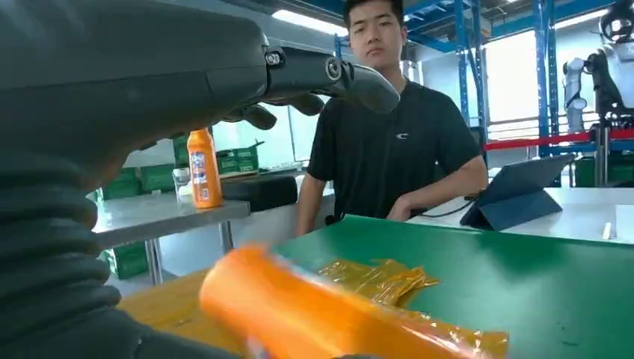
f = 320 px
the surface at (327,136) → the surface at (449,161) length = 41.4cm
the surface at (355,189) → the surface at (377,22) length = 52.3cm
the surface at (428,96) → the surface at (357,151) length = 29.0cm
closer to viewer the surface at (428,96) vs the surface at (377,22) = The surface at (377,22)
